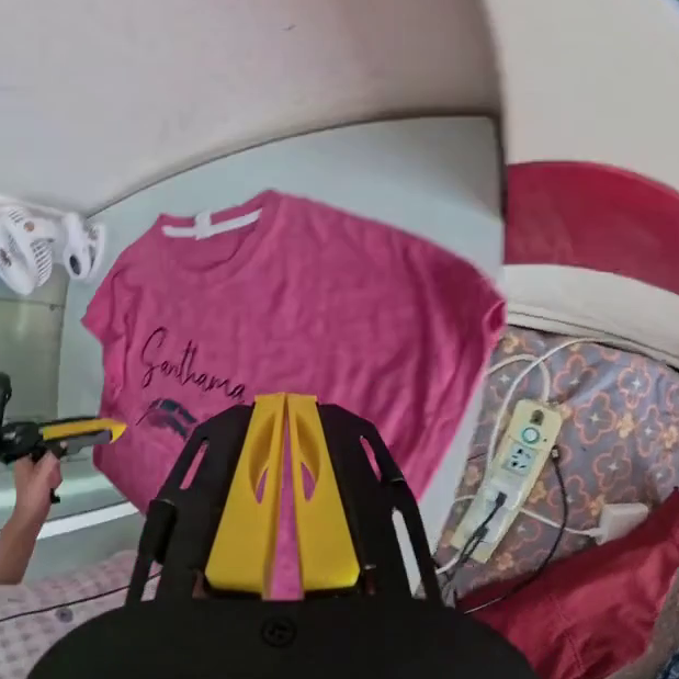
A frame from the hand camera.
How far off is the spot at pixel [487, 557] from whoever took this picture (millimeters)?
491 millimeters

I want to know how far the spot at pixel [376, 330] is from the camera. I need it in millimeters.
352 millimeters

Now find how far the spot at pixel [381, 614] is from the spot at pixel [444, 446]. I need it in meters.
0.300 meters

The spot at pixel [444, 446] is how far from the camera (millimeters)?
313 millimeters

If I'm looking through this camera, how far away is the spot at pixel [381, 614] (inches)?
1.6 inches

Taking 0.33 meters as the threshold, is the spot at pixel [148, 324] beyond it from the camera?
yes

